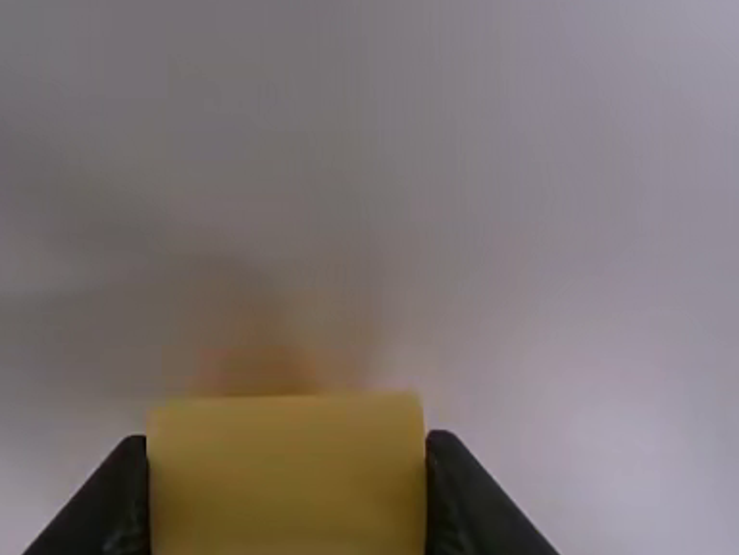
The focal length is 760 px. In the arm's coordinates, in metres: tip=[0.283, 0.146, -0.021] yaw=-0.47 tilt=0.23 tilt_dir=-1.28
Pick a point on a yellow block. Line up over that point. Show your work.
Yellow block: pixel (287, 498)
Spot straight below the gripper: (292, 476)
Error right in the image ≈ -0.002 m
Error up in the image ≈ 0.008 m (as if seen from straight overhead; perspective puts the point's pixel below the landing spot)
Image right, in the arm's axes = (cos(yaw), sin(yaw)) = (cos(-0.47), sin(-0.47)) = (0.892, -0.453)
Image up, in the arm's axes = (-sin(yaw), cos(yaw)) = (0.453, 0.892)
Move = error right × image right + error up × image up = -0.002 × (0.892, -0.453) + 0.008 × (0.453, 0.892) = (0.002, 0.008) m
Target = tip + move = (0.283, 0.146) + (0.002, 0.008) = (0.285, 0.154) m
Distance to move = √(0.002² + 0.008²) = 0.008 m
Lined up before moving (within 0.02 m)? 0.008 < 0.02, so yes
